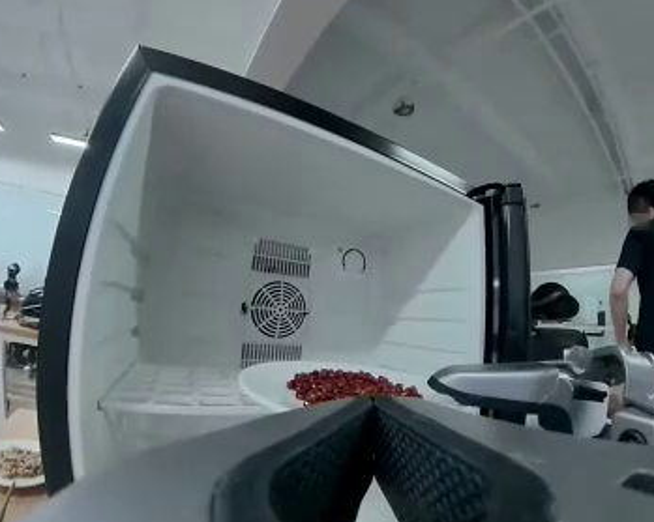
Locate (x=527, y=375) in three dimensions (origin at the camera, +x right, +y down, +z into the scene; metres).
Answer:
(0.117, 0.069, 0.136)

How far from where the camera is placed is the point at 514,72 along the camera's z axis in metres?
2.135

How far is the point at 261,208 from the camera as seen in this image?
396mm

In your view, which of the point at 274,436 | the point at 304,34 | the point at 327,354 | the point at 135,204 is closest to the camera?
the point at 274,436

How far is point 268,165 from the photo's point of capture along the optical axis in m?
0.279

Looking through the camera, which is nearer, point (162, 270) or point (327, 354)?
point (162, 270)

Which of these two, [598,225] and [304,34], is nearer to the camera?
[304,34]

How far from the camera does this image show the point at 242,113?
0.207 meters

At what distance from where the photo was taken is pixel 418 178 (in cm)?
27.8

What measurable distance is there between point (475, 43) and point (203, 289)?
9.863ft

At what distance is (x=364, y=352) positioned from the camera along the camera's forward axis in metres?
0.453

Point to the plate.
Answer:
(265, 382)

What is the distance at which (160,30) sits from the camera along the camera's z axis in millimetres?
1945

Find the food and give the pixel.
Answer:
[345, 386]

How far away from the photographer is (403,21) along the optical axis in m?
1.977

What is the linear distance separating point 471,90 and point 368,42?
1202 mm

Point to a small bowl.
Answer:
[8, 461]

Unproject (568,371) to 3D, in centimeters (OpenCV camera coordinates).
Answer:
(15.5, 7.3, 13.7)

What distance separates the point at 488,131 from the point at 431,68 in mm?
1171

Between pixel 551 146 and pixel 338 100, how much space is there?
112.23 inches
